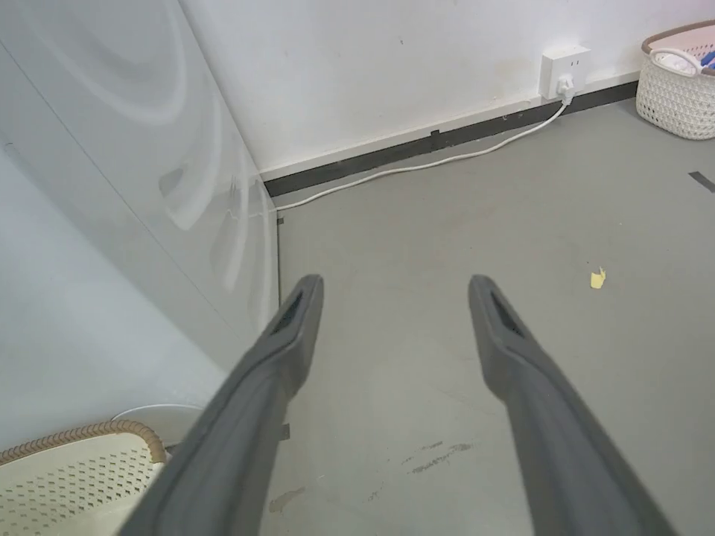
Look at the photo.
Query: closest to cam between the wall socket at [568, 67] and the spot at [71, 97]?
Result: The spot at [71, 97]
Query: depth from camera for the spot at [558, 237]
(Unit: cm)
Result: 60.3 centimeters
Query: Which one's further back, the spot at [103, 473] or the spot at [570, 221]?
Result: The spot at [570, 221]
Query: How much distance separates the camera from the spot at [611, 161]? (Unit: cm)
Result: 69.7 centimeters
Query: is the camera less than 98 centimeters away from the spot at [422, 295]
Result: Yes
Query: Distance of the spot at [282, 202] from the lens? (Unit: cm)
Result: 82.5 centimeters
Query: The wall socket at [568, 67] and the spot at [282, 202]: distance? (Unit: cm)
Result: 68.2 centimeters
